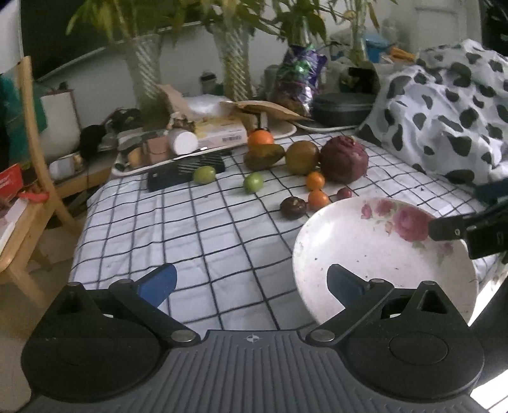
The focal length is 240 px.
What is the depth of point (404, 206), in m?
0.248
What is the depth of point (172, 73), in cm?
89.2
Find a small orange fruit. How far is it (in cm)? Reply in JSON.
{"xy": [318, 199], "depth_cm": 29.5}
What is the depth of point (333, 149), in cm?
32.2
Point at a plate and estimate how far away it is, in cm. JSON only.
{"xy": [374, 237], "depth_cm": 24.7}
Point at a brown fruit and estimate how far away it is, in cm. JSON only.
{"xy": [302, 155], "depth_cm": 35.1}
